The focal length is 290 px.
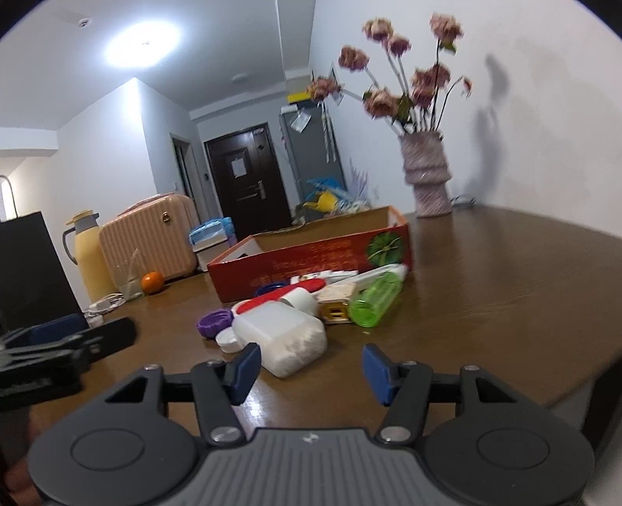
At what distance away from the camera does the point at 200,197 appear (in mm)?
4163

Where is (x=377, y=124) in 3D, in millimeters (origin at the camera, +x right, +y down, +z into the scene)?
(403, -967, 1576)

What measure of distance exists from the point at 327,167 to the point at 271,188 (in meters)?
1.965

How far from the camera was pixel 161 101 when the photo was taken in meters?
2.928

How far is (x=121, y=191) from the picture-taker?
257.3 cm

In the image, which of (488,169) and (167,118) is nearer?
(488,169)

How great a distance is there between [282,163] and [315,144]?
5.983 ft

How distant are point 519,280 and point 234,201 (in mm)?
5072

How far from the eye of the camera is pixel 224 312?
39.5 centimetres

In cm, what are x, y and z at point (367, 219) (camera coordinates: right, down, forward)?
(12.3, -13.7, 62.7)

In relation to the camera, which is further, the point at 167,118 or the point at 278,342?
the point at 167,118

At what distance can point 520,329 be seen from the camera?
21.6 cm

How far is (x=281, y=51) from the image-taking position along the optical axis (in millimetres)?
2637

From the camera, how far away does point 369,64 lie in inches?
51.01

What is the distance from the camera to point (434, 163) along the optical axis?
2.232ft

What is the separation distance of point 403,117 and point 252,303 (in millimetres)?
624

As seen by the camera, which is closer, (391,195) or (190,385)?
(190,385)

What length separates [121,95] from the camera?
7.340 ft

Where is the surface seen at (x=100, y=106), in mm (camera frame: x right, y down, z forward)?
(-2490, -2043, 2228)

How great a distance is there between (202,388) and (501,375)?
0.677ft

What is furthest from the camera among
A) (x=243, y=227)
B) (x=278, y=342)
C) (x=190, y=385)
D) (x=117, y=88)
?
(x=243, y=227)

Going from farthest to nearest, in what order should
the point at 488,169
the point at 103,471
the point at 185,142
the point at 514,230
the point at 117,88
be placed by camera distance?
the point at 185,142
the point at 117,88
the point at 488,169
the point at 514,230
the point at 103,471

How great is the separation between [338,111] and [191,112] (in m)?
3.150
